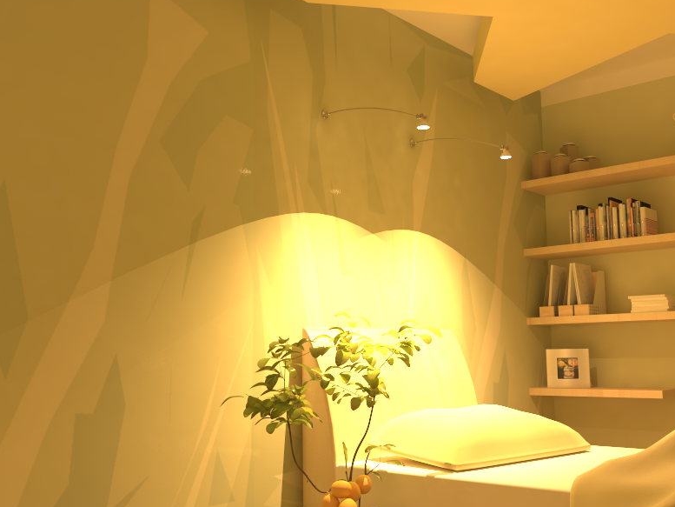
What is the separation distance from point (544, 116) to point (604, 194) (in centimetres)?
65

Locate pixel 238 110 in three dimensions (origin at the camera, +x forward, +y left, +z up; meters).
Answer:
(2.91, 0.37, 0.53)

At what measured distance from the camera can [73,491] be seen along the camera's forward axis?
7.48ft

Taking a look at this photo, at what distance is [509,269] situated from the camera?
432cm

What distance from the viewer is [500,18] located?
3.19 meters

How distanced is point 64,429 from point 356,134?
1.78 meters

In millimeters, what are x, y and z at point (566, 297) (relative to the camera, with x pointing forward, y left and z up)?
(4411, -1325, -256)

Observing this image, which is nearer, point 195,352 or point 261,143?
point 195,352

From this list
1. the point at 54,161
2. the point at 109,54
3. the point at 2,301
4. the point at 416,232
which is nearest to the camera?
the point at 2,301

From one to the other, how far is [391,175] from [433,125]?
0.48 metres

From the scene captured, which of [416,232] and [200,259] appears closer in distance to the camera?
[200,259]

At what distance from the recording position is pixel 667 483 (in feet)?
6.80

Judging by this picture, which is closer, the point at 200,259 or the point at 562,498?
the point at 562,498

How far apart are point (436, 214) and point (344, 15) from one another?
105cm

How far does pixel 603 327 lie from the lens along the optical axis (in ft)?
14.5

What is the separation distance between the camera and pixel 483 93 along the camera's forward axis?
4.29 m

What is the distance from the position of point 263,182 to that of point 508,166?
194cm

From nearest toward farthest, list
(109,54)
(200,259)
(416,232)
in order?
(109,54)
(200,259)
(416,232)

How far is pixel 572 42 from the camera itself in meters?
3.43

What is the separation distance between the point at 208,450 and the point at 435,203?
1.77 metres

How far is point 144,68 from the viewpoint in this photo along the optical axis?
8.58ft

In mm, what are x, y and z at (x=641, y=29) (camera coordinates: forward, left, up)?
(3295, -1309, 964)

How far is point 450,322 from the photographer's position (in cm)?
383
